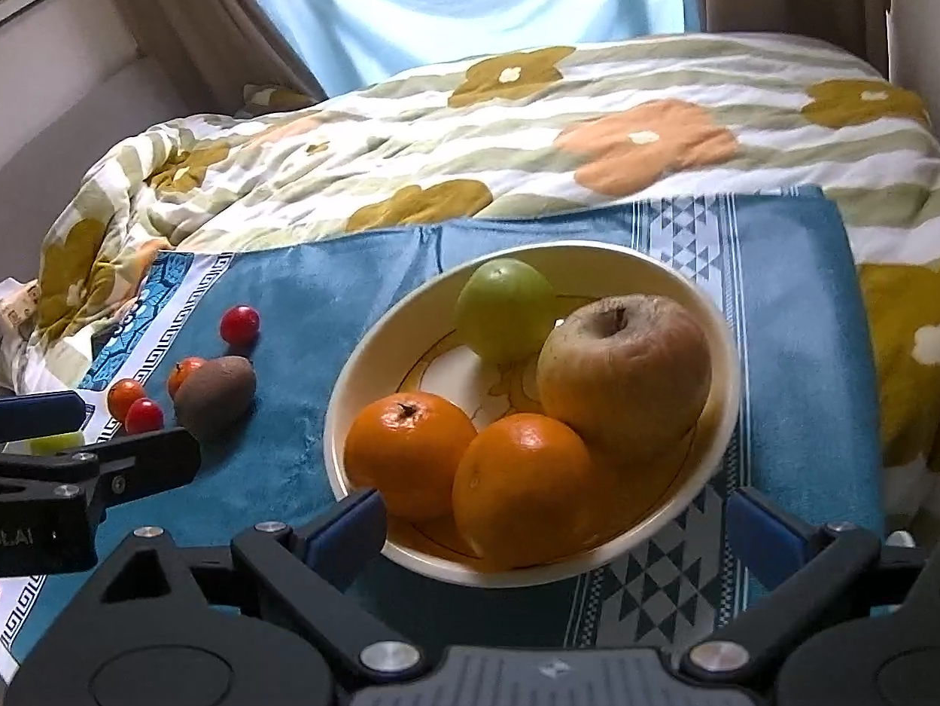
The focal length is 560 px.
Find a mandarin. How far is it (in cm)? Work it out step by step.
Pixel: (521, 487)
Endpoints: (523, 414), (523, 566)
Size in pixels = 566 - 414 = 152 px
Actual size ≈ 5.6 cm
Depth = focal length × actual size / size in pixels = 560 × 5.6 / 152 = 20.6 cm
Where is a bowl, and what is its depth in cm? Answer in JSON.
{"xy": [413, 348], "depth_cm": 31.6}
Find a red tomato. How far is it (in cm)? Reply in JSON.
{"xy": [241, 320], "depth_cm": 37.5}
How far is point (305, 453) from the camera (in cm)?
29.4
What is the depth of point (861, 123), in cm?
71.5
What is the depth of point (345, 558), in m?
0.104
